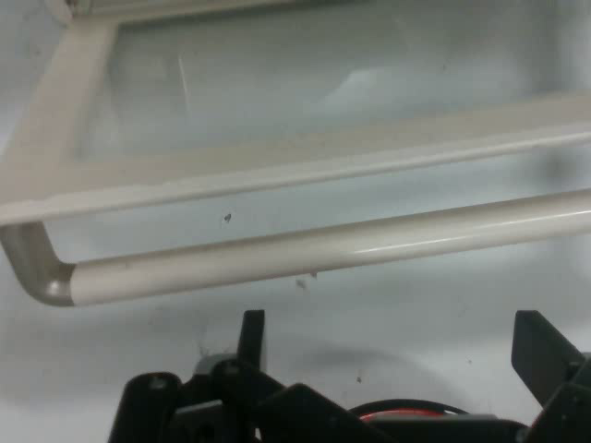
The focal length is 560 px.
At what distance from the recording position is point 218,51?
0.407 meters

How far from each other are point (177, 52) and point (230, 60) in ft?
0.128

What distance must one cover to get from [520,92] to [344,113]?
4.74 inches

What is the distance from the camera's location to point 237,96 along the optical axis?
1.295 ft

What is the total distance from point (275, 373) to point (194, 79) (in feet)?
0.694

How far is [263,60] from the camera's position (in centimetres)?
40.3

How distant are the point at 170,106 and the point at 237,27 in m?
0.079

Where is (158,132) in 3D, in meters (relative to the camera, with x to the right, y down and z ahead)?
(-0.095, -0.061, 0.387)

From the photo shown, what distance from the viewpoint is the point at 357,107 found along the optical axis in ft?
1.272

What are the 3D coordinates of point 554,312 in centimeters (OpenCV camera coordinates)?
(16.7, 5.9, 36.4)

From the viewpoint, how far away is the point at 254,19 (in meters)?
0.414

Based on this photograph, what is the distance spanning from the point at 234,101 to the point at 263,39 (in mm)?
54

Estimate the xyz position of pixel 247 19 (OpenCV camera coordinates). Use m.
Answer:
(-0.036, -0.149, 0.414)

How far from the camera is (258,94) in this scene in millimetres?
394

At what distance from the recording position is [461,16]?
1.335 ft

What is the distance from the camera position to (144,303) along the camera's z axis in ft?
1.254

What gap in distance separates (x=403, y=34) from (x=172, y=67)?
168mm

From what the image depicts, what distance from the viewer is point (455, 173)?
38.9cm
